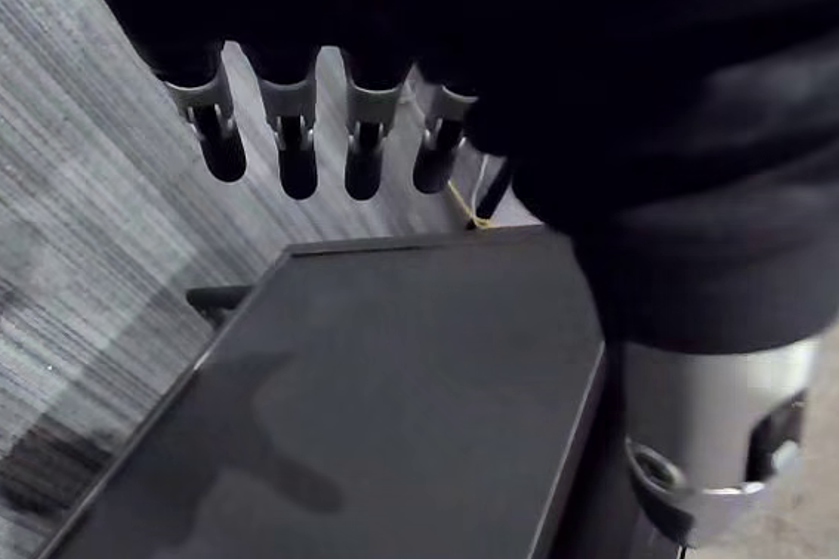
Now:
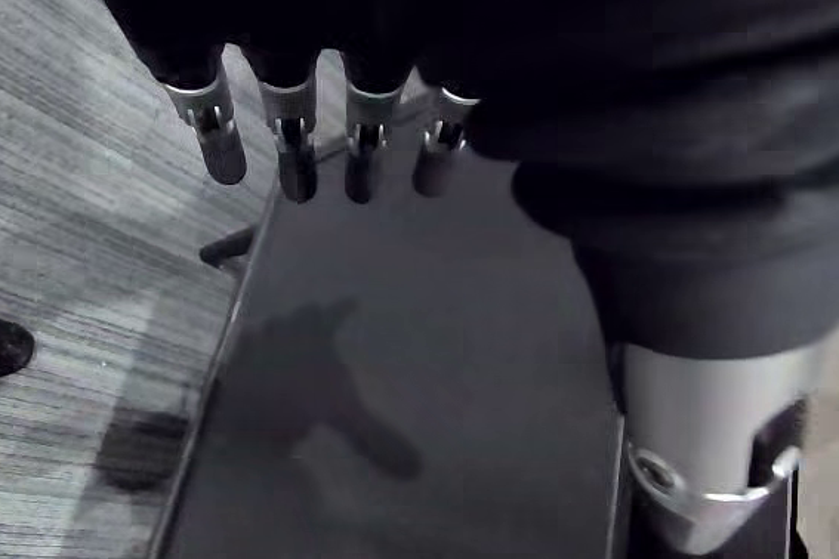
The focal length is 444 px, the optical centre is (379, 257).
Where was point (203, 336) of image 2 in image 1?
[158, 372]
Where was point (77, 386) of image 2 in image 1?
[14, 381]
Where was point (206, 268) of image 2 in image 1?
[188, 308]
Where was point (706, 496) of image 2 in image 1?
on the gripper
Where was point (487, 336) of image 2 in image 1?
[418, 463]
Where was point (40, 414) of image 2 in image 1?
out of view
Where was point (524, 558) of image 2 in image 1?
out of view
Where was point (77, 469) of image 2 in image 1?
out of view
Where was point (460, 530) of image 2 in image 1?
out of view
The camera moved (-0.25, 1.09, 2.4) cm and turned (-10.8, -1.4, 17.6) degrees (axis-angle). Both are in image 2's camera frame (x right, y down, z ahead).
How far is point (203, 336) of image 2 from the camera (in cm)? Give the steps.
In image 1: (158, 372)
Lens distortion: small
Without the rotation = (158, 372) rotated by (10.8, 1.4, -17.6) degrees = (210, 342)
Parallax in x = 210 − 203 = 7 px, too small to triangulate
Depth ≈ 62.9 cm
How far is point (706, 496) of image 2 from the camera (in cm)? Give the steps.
In image 1: it moves with the camera, so can't triangulate
Depth ≈ 8.3 cm
